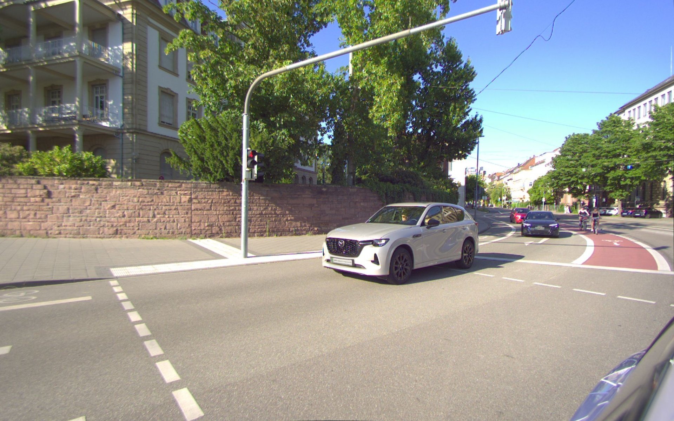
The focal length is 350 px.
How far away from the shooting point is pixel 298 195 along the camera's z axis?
16.2 meters

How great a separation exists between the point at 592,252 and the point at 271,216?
40.3ft

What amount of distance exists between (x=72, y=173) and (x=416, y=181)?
17371 millimetres

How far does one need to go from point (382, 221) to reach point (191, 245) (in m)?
7.32

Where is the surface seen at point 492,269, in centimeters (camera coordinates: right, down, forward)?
(395, 151, 860)

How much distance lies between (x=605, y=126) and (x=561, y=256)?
57.5 meters

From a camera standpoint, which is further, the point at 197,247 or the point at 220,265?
the point at 197,247

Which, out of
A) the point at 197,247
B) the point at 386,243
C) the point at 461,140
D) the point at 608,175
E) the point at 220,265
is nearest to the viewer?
the point at 386,243

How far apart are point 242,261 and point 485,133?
1303 inches

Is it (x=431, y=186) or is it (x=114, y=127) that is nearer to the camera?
(x=431, y=186)

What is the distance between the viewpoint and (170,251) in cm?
1102

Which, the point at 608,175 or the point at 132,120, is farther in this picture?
the point at 608,175

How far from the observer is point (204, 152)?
48.2 feet

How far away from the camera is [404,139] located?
102 ft

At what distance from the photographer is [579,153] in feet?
223

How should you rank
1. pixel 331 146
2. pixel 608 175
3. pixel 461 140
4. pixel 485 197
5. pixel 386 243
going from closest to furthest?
1. pixel 386 243
2. pixel 331 146
3. pixel 461 140
4. pixel 608 175
5. pixel 485 197

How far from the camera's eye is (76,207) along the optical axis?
1333cm

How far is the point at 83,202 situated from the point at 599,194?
82.3 metres

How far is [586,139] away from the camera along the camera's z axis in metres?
67.2

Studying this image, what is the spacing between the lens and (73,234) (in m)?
13.3

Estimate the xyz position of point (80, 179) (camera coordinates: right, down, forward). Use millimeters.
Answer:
(-9661, -1013, 13354)

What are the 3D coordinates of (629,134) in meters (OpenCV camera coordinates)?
(43.03, -10.00, 50.49)

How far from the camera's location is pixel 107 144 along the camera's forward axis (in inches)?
1015
